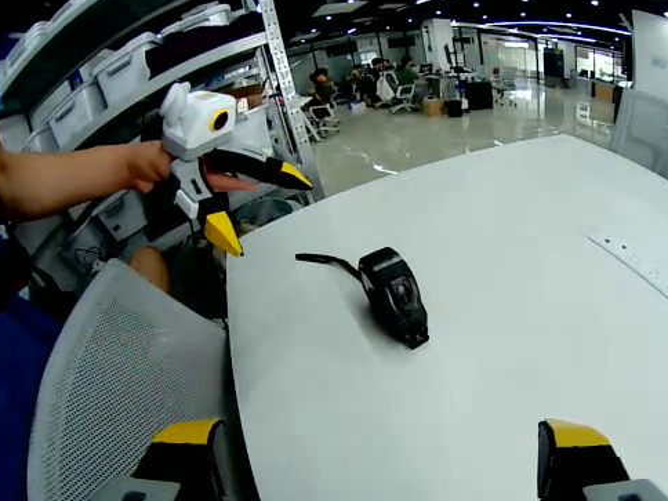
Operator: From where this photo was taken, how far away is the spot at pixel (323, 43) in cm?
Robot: The spot at pixel (323, 43) sits about 532.2 centimetres away.
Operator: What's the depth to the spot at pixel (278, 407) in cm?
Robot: Around 27.9 centimetres.
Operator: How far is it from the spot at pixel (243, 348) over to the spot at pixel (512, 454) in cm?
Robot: Around 33.9 centimetres, point to point.
